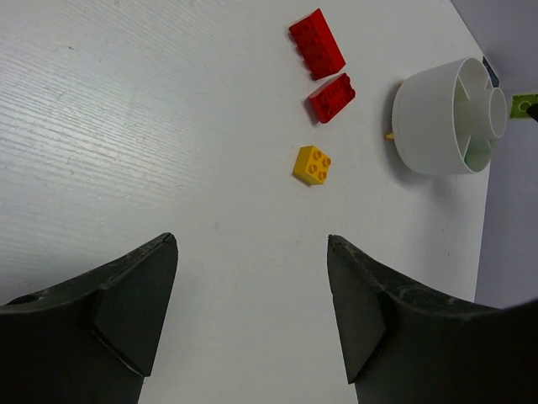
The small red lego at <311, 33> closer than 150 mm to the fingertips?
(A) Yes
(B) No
(B) No
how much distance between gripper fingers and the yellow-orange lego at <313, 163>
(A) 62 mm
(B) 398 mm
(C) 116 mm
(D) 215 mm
(D) 215 mm
